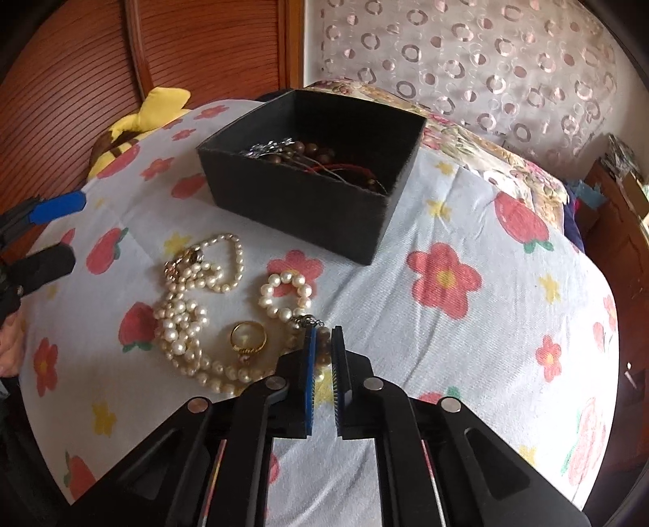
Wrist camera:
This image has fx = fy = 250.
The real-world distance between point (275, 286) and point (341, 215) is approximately 6 cm.
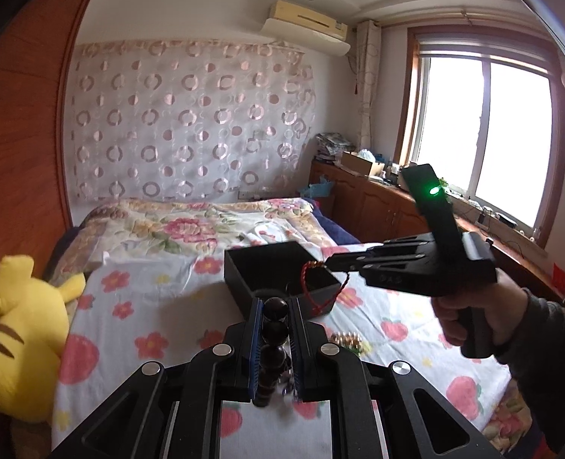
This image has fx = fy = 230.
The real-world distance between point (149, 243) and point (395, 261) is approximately 98 cm.
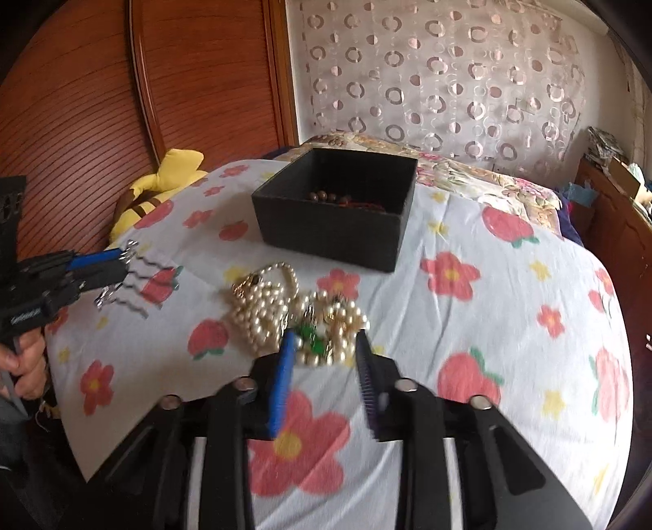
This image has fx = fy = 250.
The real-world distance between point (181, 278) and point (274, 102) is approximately 123 cm.
